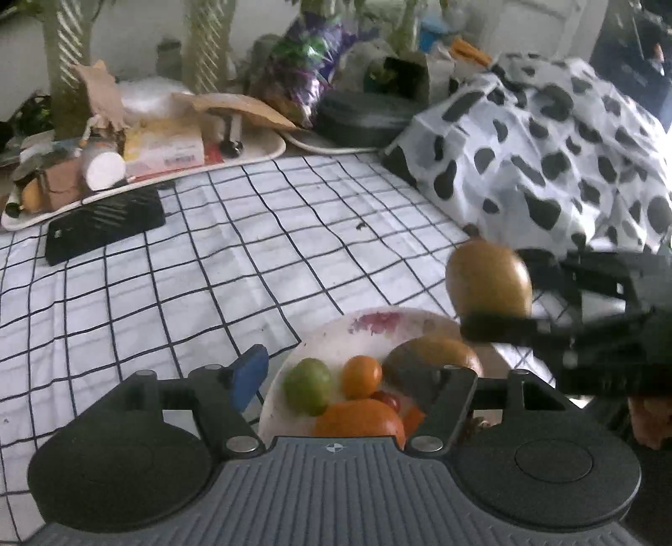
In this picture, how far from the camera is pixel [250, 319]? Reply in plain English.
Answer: That's 0.241 metres.
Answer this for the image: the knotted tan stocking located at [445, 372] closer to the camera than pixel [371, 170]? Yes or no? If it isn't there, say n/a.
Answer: n/a
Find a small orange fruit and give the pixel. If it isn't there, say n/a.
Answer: [360, 375]
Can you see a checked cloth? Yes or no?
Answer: Yes.
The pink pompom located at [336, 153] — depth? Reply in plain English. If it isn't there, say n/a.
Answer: n/a
